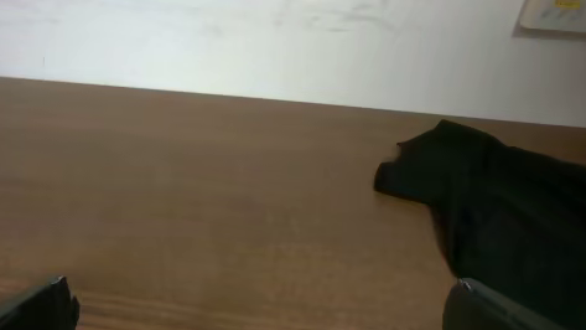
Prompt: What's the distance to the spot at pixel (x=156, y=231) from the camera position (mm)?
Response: 347mm.

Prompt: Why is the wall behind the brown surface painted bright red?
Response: It isn't red; it's white.

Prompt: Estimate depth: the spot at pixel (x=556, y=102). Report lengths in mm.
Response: 632mm.

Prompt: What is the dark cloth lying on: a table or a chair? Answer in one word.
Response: Table

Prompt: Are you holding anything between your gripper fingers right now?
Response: No, nothing is between them.

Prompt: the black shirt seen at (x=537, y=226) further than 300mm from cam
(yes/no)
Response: Yes.

